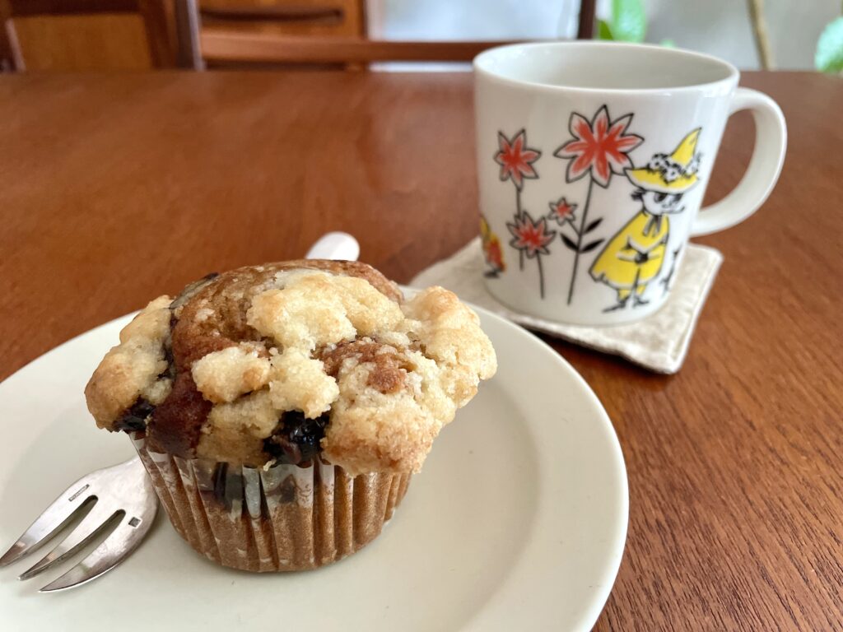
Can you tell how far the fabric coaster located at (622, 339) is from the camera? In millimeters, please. Roughly 273 mm.
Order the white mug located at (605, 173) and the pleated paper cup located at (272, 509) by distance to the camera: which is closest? The closer one is the pleated paper cup.
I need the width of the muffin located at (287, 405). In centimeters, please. Looks like 9.1 cm.
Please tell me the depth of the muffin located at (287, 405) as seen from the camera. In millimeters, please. Around 191 mm.
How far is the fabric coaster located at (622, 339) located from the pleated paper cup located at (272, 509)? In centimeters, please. My estimate is 12.4 cm.
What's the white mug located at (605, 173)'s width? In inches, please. It measures about 3.8 in.
